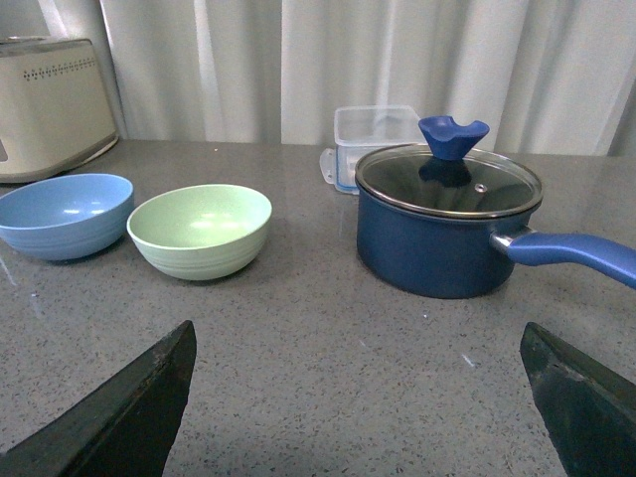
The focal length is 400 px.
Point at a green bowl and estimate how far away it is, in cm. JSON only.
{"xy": [197, 233], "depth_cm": 43.0}
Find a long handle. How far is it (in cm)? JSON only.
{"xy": [612, 258], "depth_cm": 23.9}
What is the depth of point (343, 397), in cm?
26.2
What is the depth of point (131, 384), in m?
0.074
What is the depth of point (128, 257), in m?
0.413
